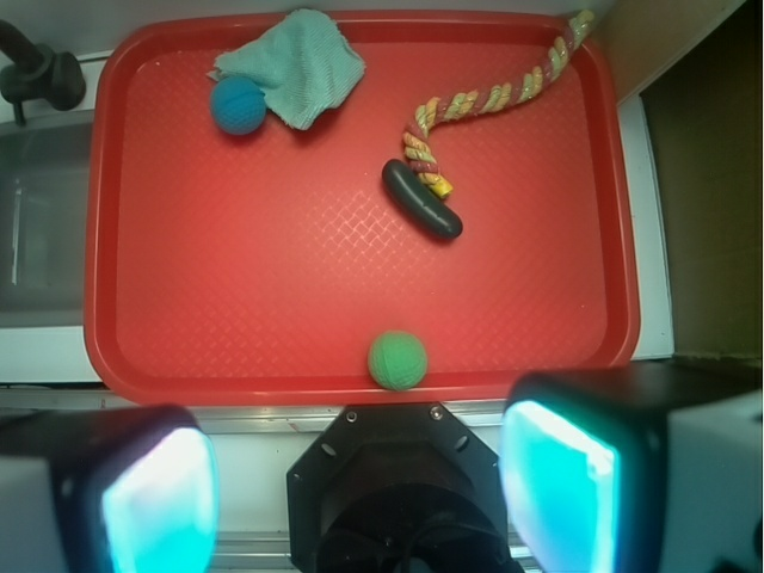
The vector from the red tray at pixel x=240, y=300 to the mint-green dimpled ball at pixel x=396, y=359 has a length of twelve centimetres.
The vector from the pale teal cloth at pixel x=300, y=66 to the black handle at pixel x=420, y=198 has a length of thirteen centimetres.
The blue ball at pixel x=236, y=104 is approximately four centimetres in width.
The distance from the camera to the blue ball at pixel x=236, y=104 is twenty-six centimetres.
